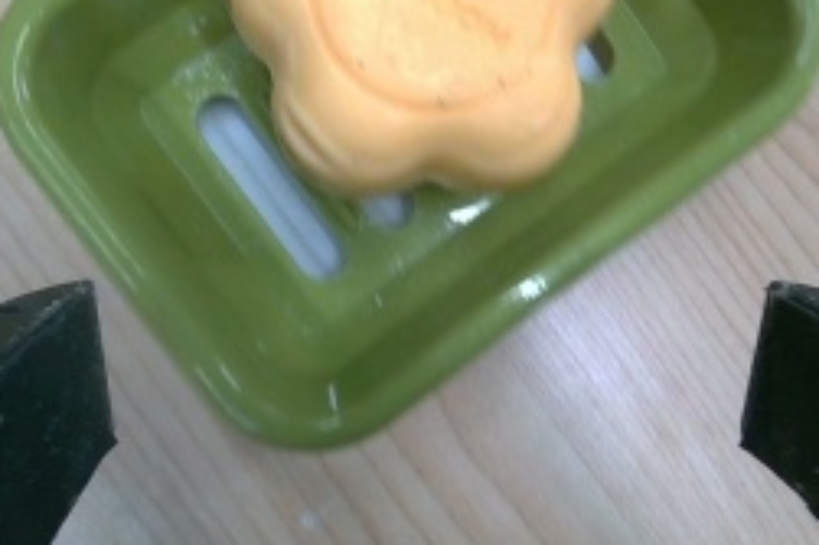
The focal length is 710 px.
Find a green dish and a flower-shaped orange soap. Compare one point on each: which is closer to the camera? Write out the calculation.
Green dish: at (314, 354), depth ≈ 14.0 cm
Flower-shaped orange soap: at (419, 4), depth ≈ 10.4 cm
Compare the depths: 10.4 < 14.0
Closer to the camera: flower-shaped orange soap
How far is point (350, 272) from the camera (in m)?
0.145
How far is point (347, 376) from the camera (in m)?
0.130
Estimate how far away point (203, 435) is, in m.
0.154
